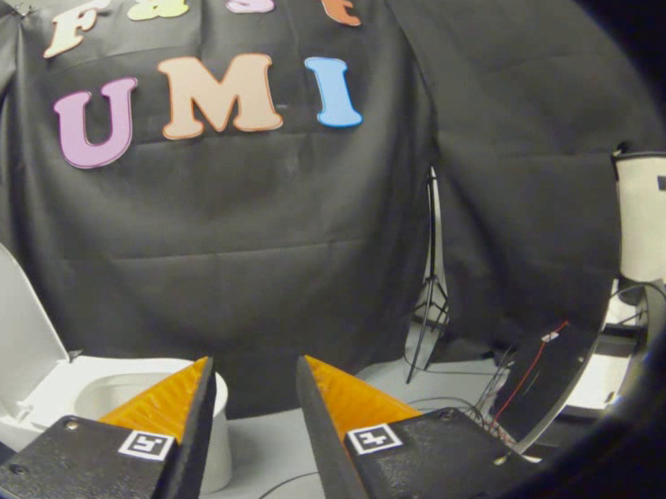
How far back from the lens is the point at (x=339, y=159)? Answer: Approx. 812 millimeters.
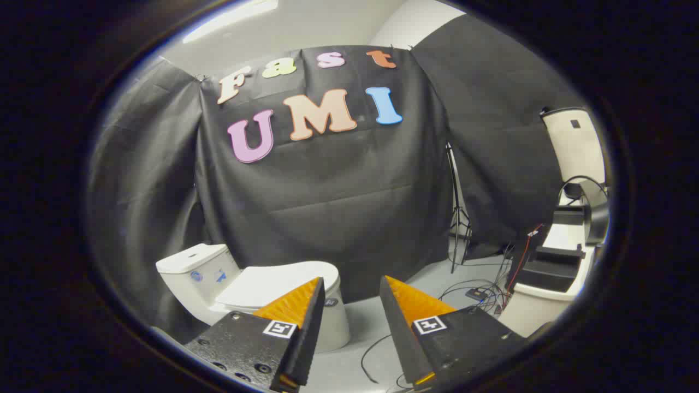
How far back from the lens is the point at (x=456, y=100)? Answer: Approx. 751 millimeters.
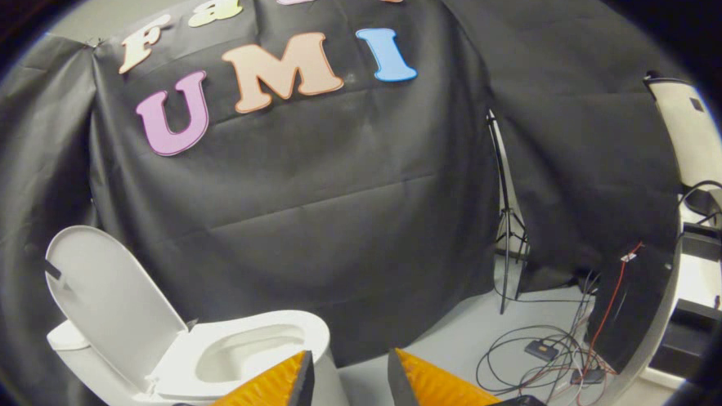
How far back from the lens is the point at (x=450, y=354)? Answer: Approx. 638 millimeters.
